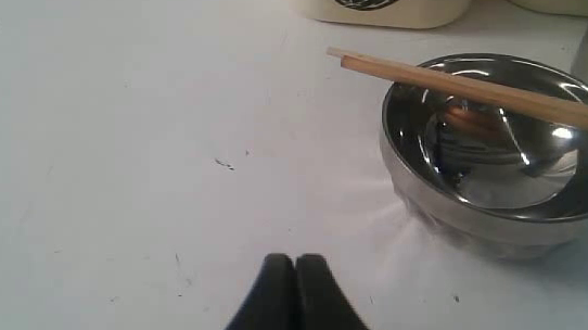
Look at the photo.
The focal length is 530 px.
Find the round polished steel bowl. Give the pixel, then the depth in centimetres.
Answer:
(507, 164), 27.4 cm
